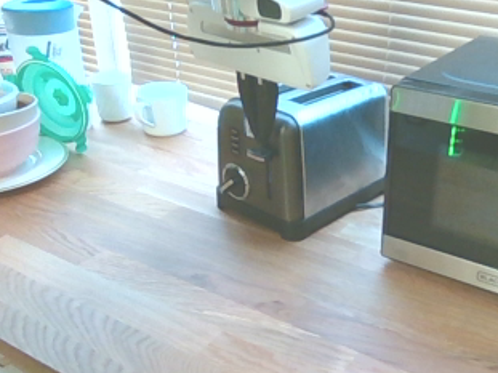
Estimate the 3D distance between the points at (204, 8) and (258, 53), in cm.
8.9
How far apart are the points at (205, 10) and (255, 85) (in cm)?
10.2
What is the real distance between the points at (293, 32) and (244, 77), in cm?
12.4
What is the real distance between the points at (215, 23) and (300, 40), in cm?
13.7
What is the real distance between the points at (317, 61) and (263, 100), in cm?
10.8
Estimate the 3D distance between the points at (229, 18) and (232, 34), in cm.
2.9
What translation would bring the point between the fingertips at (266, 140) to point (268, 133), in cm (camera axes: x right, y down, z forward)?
0.4, -0.6, -1.8
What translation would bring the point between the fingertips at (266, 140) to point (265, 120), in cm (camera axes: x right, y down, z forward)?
0.1, -1.9, -3.4
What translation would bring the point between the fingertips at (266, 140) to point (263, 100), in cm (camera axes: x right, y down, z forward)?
0.1, -4.1, -5.1
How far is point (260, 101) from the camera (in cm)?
77.5
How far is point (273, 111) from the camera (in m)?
0.788
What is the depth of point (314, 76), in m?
0.692
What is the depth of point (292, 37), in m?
0.677
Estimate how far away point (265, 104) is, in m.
0.773
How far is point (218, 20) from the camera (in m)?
0.740
